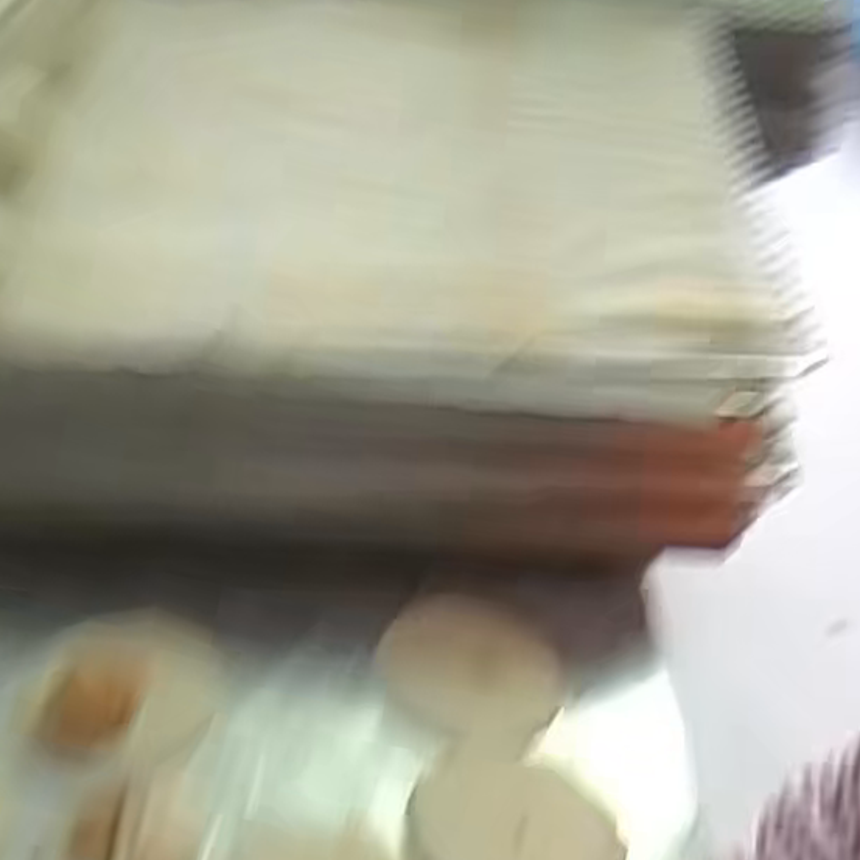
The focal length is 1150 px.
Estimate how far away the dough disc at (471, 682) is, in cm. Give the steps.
Edges: (376, 671), (563, 671)
Real size ≈ 9.9 cm
Apparent size = 563 - 376 = 187 px
Depth = focal length * real size / apparent size = 1150 * 9.9 / 187 = 60.9 cm
